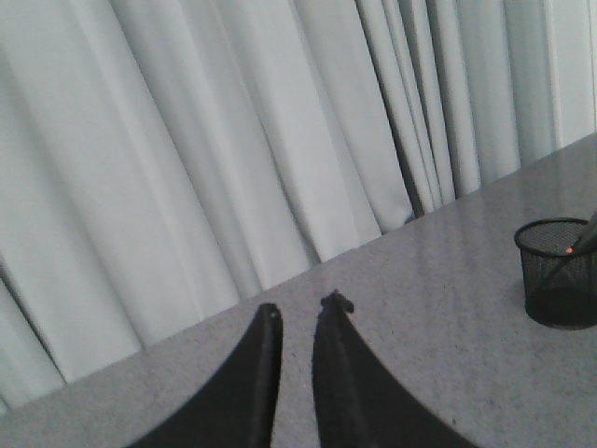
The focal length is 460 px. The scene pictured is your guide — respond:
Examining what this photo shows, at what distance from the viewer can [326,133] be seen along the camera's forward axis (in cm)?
73.0

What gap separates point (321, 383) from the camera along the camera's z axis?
100mm

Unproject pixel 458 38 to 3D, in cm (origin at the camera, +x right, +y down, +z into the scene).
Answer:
(28.9, -30.3, 84.2)

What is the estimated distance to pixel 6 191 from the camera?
0.541 m

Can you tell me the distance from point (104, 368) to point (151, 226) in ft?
0.687

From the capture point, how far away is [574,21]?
3.070ft

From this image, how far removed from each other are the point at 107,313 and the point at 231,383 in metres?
0.623

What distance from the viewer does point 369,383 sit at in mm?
77

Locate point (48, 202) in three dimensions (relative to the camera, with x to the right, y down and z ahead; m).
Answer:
(-0.308, -0.004, 0.570)

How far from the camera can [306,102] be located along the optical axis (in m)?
0.709

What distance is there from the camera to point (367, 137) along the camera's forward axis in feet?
2.710

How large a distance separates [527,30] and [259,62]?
0.587 metres

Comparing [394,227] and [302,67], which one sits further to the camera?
[394,227]

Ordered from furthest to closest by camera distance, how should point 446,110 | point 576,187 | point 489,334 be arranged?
point 446,110, point 576,187, point 489,334

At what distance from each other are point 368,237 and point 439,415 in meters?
0.409

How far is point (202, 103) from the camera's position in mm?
638

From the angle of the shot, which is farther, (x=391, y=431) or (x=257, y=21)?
(x=257, y=21)

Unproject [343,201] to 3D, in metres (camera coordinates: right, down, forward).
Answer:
(0.075, -0.007, 0.773)

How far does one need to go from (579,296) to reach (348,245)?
377 mm

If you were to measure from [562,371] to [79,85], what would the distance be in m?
0.623

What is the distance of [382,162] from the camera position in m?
0.851

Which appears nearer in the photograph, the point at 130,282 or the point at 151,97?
the point at 151,97

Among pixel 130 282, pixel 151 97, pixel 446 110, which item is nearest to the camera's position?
pixel 151 97
